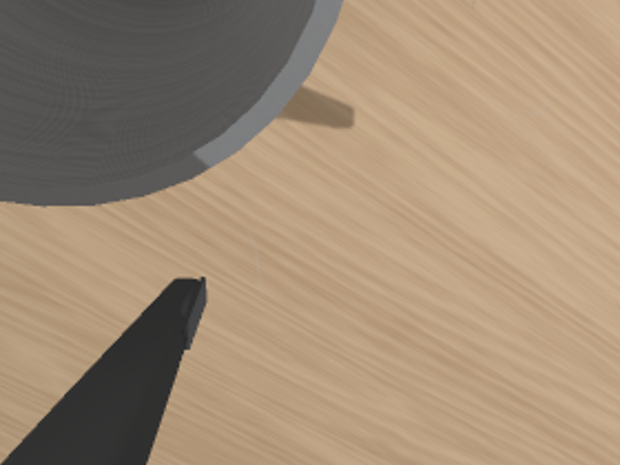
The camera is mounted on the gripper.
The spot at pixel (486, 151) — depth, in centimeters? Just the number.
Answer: 17.3
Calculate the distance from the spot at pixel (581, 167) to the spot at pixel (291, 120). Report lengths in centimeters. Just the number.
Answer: 7.5
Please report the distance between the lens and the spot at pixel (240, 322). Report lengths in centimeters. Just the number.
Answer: 20.8
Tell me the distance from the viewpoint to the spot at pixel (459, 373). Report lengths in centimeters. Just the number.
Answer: 21.1
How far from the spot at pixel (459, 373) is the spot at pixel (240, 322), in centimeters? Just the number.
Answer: 6.8
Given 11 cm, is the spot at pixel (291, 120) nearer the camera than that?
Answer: No
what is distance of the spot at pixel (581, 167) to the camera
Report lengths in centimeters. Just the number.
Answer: 17.3
